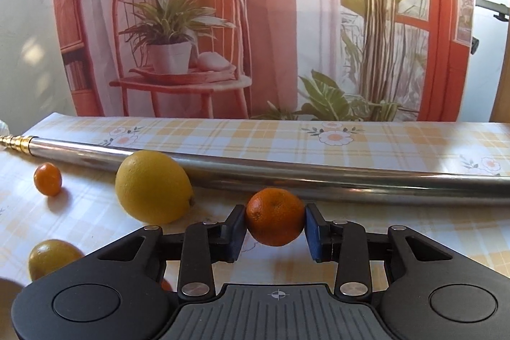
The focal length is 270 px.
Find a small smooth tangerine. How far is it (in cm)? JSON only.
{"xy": [275, 216], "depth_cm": 12.5}
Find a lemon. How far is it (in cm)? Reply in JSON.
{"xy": [153, 186], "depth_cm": 16.9}
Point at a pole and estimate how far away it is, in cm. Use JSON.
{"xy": [360, 178], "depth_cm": 19.1}
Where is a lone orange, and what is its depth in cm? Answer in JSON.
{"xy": [48, 178], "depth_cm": 20.3}
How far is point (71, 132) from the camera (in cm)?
34.6
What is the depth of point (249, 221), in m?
0.130
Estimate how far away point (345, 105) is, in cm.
58.1
